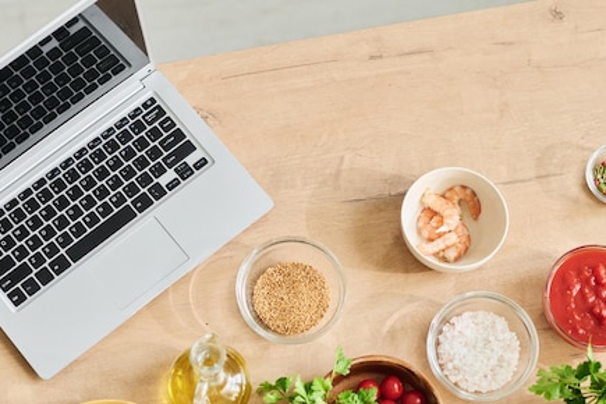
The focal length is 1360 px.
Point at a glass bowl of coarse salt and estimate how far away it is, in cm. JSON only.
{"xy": [482, 346], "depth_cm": 149.5}
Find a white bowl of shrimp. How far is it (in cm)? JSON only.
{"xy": [453, 219], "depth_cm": 152.8}
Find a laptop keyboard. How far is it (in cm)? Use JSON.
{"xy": [85, 199], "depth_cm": 153.1}
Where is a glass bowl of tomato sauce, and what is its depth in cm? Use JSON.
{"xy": [596, 297], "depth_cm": 151.0}
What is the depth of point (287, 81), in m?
1.595
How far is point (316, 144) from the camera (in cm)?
157.6
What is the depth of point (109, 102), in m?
1.557
